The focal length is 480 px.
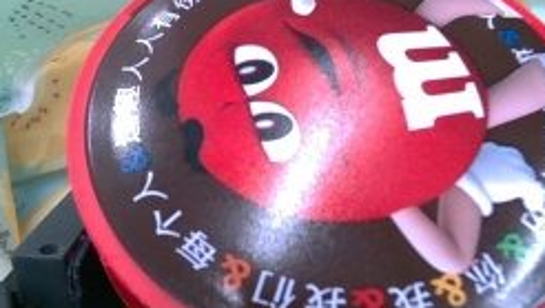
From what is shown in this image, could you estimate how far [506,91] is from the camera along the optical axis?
0.241 feet

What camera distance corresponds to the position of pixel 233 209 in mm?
61

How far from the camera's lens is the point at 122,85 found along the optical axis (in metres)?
0.070

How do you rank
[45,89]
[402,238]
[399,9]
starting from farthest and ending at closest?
1. [45,89]
2. [399,9]
3. [402,238]

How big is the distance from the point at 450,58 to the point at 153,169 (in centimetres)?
4.8

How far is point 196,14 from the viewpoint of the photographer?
7.8 cm

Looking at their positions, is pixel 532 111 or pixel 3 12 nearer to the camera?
pixel 532 111

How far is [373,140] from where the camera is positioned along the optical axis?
6.7cm

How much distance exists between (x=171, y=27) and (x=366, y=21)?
0.101ft

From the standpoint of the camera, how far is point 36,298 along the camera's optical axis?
70mm

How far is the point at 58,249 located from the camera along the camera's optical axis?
71 mm

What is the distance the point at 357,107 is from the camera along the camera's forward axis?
0.070 meters

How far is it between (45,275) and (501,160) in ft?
0.221

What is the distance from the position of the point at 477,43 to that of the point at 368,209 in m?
0.035

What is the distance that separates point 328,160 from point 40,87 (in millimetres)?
98

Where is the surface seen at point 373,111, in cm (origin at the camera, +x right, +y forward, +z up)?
(1.4, 7.0, 0.6)

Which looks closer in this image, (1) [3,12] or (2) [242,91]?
(2) [242,91]

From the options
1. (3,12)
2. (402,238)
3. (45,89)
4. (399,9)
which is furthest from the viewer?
(45,89)

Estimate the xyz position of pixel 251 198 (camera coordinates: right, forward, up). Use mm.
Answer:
(-3, 62, -6)

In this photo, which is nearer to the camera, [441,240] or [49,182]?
[441,240]

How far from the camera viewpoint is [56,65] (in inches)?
5.03

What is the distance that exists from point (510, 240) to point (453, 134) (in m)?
0.016

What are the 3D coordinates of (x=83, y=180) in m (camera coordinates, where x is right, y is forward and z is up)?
(-0.025, 0.062, -0.004)
